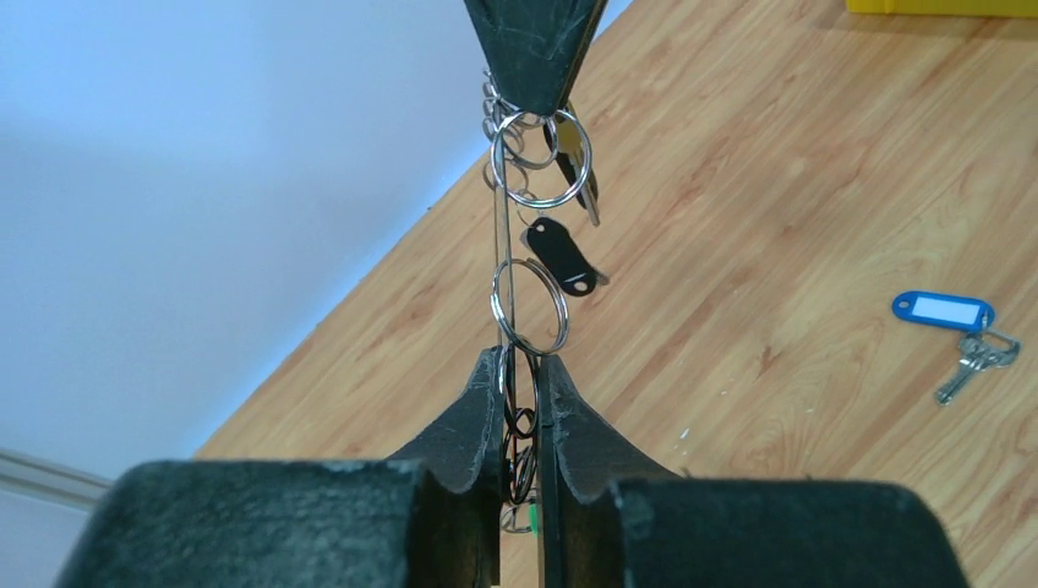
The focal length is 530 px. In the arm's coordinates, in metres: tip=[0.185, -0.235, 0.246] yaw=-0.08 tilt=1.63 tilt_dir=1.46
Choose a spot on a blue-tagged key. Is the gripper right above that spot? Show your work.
Blue-tagged key: pixel (932, 309)
Where the gripper would land: (742, 569)
Error right in the picture ~ 0.148 m
Error up in the picture ~ 0.119 m
Picture right, in the arm's axes = (cos(yaw), sin(yaw)) = (cos(-0.08), sin(-0.08)) = (0.997, -0.080)
Picture up, in the arm's axes = (-sin(yaw), cos(yaw)) = (0.080, 0.997)
Move = error right * picture right + error up * picture up = 0.148 * (0.997, -0.080) + 0.119 * (0.080, 0.997) = (0.157, 0.107) m
Goal = tip + move = (0.185, -0.235) + (0.157, 0.107) = (0.342, -0.128) m
Distance to move = sqrt(0.157**2 + 0.107**2) = 0.190 m
Lined up (within 0.02 m)? 0.190 >= 0.02, so no
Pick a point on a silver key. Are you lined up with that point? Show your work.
Silver key: pixel (982, 355)
Where the gripper would land: (742, 569)
Error right in the picture ~ 0.156 m
Error up in the picture ~ 0.085 m
Picture right, in the arm's axes = (cos(yaw), sin(yaw)) = (cos(-0.08), sin(-0.08)) = (0.997, -0.080)
Picture up, in the arm's axes = (-sin(yaw), cos(yaw)) = (0.080, 0.997)
Move = error right * picture right + error up * picture up = 0.156 * (0.997, -0.080) + 0.085 * (0.080, 0.997) = (0.162, 0.072) m
Goal = tip + move = (0.185, -0.235) + (0.162, 0.072) = (0.347, -0.163) m
Distance to move = sqrt(0.162**2 + 0.072**2) = 0.177 m
Lined up (within 0.02 m)? 0.177 >= 0.02, so no
